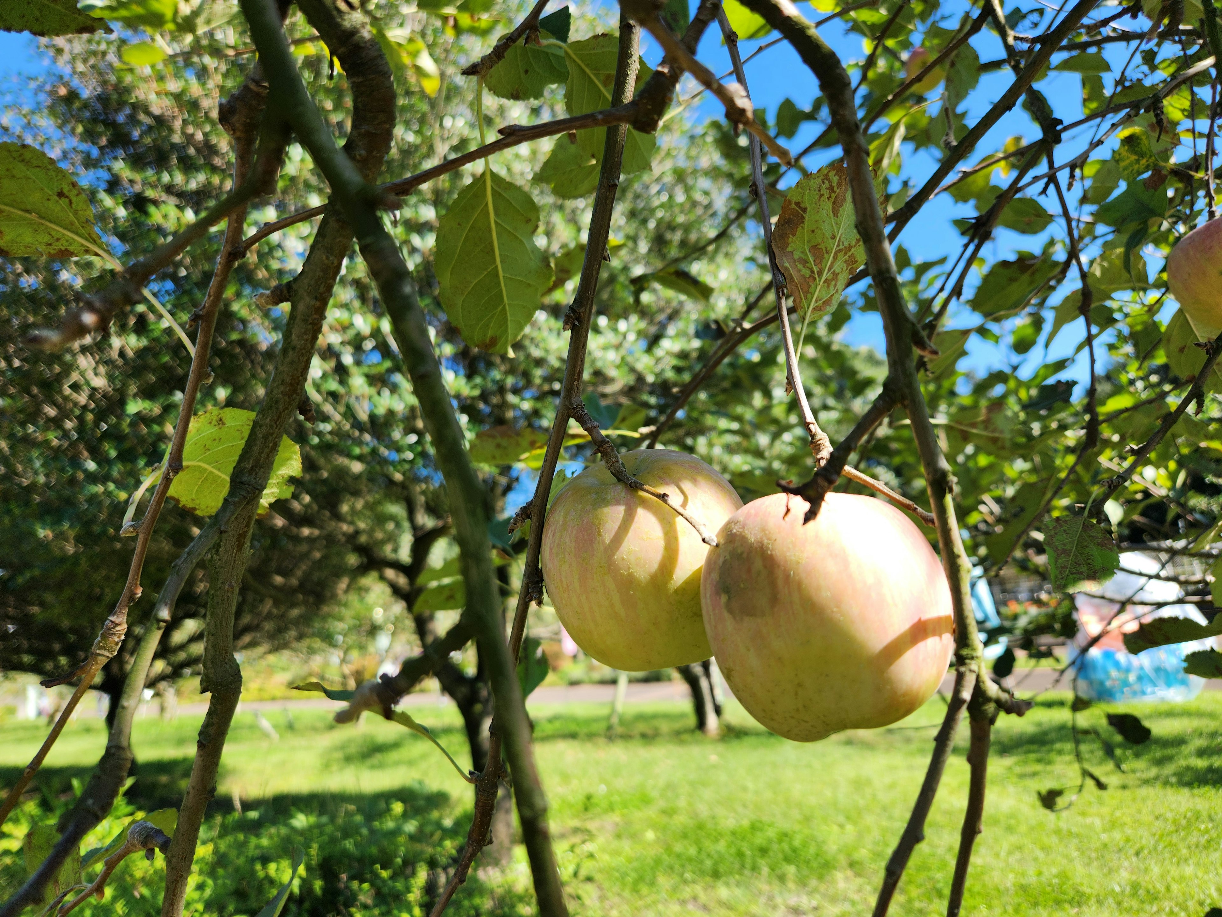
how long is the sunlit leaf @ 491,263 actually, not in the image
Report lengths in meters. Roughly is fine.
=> 0.08 m
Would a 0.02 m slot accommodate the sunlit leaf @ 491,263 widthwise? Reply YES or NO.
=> NO
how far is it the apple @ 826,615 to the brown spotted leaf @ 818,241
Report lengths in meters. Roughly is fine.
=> 0.13 m
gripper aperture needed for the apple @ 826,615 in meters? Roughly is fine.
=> 0.08 m
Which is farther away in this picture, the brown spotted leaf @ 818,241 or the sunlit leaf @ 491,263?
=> The sunlit leaf
